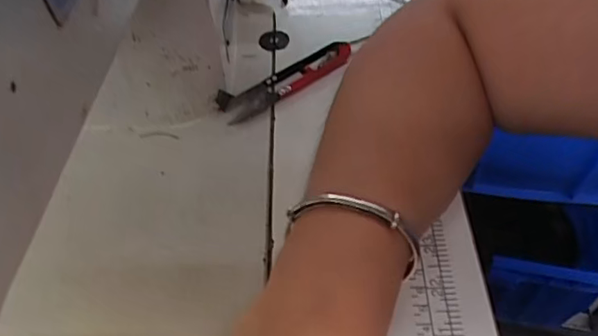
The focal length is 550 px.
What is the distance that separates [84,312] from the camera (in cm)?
27.4

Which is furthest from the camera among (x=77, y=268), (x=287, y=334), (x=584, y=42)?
(x=77, y=268)

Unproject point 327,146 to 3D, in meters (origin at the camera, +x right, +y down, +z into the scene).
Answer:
(0.016, -0.012, 0.302)

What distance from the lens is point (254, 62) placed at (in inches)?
15.94

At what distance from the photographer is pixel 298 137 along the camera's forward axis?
14.07 inches

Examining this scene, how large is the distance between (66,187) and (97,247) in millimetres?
47

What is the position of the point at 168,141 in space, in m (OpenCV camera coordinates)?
(-0.084, -0.017, 0.348)

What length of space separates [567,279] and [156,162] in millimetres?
629

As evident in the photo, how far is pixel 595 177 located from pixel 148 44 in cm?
50.4

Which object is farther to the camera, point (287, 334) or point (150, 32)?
point (150, 32)

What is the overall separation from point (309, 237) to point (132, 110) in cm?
16.8

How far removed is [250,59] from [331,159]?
0.138m

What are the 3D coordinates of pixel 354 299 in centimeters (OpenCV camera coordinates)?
(2.2, 5.1, 21.3)

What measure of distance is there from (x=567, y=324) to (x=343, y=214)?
79.1cm

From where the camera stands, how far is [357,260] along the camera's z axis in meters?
0.220

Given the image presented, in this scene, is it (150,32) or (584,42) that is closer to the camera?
(584,42)

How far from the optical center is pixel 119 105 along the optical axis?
0.341 meters

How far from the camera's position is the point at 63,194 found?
320mm

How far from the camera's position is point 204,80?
0.341m

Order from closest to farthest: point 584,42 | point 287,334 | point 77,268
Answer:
point 287,334
point 584,42
point 77,268

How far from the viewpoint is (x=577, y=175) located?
59.7 cm

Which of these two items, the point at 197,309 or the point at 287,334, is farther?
the point at 197,309

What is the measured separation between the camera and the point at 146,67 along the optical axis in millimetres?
318
